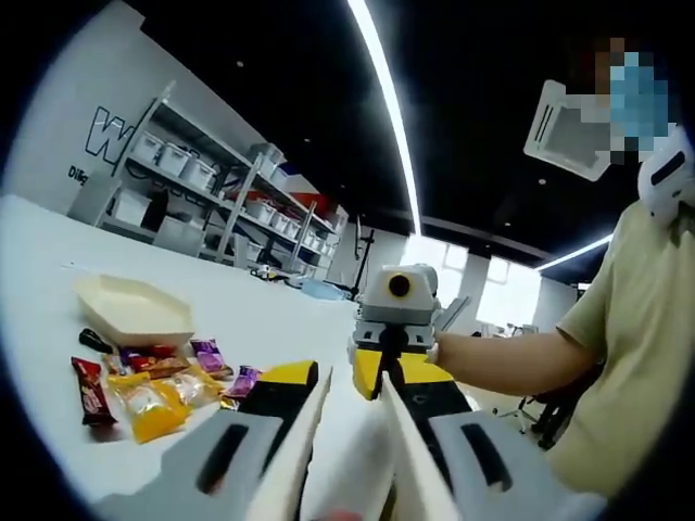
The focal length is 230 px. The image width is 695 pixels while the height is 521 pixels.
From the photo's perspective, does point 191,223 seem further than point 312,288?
Yes

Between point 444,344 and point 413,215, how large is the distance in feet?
16.051

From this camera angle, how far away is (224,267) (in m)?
1.191

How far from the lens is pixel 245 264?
2230 mm

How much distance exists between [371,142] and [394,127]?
849mm

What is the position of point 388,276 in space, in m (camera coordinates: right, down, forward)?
(0.039, 0.017, 0.244)

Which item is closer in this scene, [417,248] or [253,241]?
[253,241]

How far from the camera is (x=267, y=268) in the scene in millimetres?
1393

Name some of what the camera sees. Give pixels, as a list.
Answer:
- snacks [152, 381]
- tray [130, 310]
- white table [272, 315]

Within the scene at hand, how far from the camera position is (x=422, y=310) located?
234mm

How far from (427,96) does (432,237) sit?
4.088 metres

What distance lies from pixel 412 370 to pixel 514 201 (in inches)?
159.09

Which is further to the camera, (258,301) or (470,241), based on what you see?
(470,241)

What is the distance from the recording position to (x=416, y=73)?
1599 mm

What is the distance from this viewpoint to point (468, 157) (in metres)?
2.577

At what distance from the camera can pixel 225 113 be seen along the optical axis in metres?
2.333

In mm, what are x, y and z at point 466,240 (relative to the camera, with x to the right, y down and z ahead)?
(2773, -490, 5066)

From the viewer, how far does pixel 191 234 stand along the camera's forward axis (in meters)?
1.646
